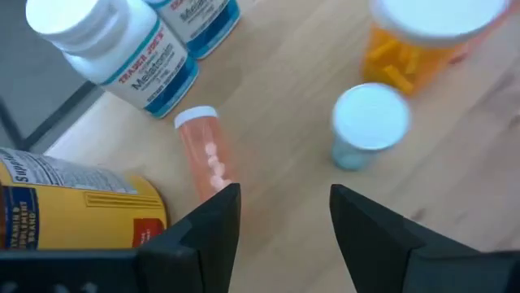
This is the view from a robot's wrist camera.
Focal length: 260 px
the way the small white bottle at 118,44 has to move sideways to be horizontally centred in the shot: right.
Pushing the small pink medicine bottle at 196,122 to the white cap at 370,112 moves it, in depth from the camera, closer
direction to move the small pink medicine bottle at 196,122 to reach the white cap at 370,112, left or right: right
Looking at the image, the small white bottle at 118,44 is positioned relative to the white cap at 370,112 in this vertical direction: up.
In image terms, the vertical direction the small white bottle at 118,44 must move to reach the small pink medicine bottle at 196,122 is down.
